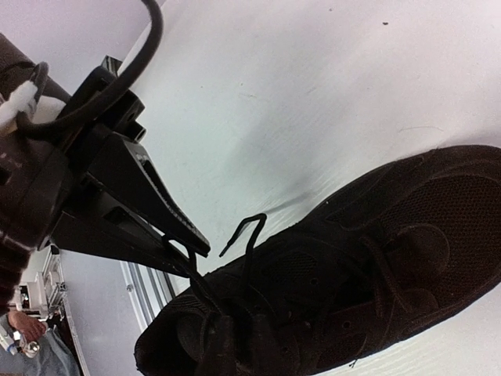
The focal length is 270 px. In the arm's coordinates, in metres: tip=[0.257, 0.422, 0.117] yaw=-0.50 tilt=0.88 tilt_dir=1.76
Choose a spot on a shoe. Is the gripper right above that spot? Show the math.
Shoe: pixel (399, 251)
Spot straight below the gripper: (286, 307)
Offset right in the image ~ 0.050 m
Offset up in the image ~ 0.024 m
Image right, in the arm's axes = (cos(yaw), sin(yaw)) = (cos(-0.50), sin(-0.50)) = (0.878, -0.479)
Image up, in the arm's axes = (-sin(yaw), cos(yaw)) = (0.479, 0.878)
Move = offset right * image right + offset up * image up = 0.050 * (0.878, -0.479) + 0.024 * (0.479, 0.878) = (0.055, -0.003) m
Goal = tip + move = (0.257, 0.422) + (0.055, -0.003) = (0.312, 0.419) m
Distance to move = sqrt(0.055**2 + (-0.003)**2) = 0.055 m
Lined up (within 0.02 m)? 0.055 >= 0.02, so no
